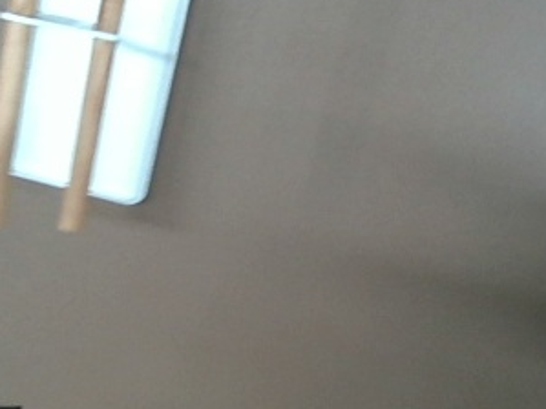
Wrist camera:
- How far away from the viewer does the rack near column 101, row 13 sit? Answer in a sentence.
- From the look of it, the rack near column 101, row 13 is 15.8 inches from the camera.
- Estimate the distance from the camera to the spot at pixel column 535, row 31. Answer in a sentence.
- From where the picture was taken, the spot at pixel column 535, row 31 is about 19.3 inches away.
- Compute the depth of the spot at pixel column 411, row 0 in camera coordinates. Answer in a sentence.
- The spot at pixel column 411, row 0 sits 19.3 inches from the camera.
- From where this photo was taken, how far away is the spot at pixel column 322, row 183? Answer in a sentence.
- The spot at pixel column 322, row 183 appears at a camera distance of 20.5 inches.
